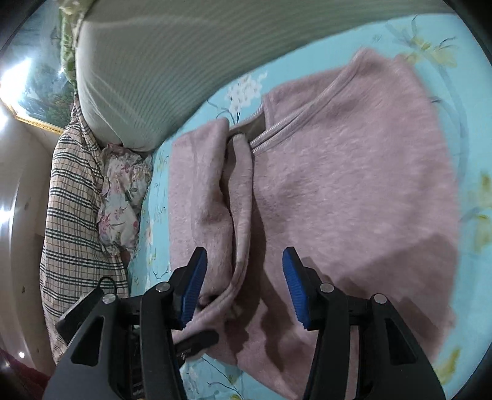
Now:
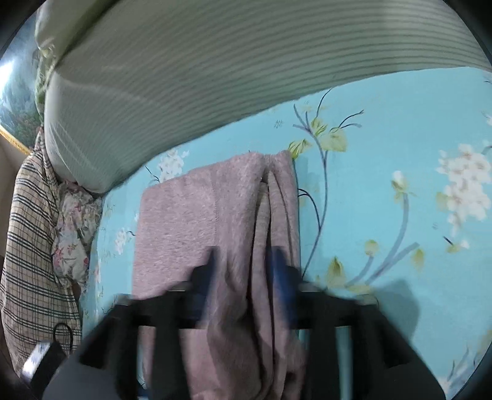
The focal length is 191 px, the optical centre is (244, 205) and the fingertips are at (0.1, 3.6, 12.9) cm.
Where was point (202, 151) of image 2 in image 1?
[285, 69]
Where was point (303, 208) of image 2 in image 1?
[439, 115]
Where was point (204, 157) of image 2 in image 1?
[290, 74]
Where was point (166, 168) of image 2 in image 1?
[238, 96]
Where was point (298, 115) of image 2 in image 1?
[394, 33]
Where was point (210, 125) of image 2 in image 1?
[291, 44]
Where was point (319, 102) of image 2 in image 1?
[411, 24]
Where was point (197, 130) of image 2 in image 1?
[275, 51]
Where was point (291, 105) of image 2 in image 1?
[382, 25]
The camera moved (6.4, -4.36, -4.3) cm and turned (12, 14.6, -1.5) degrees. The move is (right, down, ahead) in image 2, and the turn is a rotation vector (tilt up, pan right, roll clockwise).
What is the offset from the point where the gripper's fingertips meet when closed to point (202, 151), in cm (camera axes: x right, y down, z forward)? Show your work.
Match in image 1: (285, 69)
Lens distortion: too large to triangulate
Depth ≈ 26.3 cm
Right of the camera ≈ -6.1 cm
Down from the camera ≈ -7.8 cm
Offset = (right, down, depth) - fingertips = (-6.1, -7.8, 26.3) - (0.1, 3.6, 12.9) = (-6.2, -11.4, 13.4) cm
Between the fingers? no
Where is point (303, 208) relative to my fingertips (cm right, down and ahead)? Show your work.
Match in image 1: (439, 115)
Lens distortion: too large to triangulate
Depth ≈ 14.6 cm
Right of the camera ≈ 4.7 cm
Down from the camera ≈ 0.2 cm
Offset = (right, down, depth) - fingertips = (4.7, 0.2, 14.6) - (0.1, 3.6, 12.9) = (4.6, -3.4, 1.7) cm
Between the fingers? no
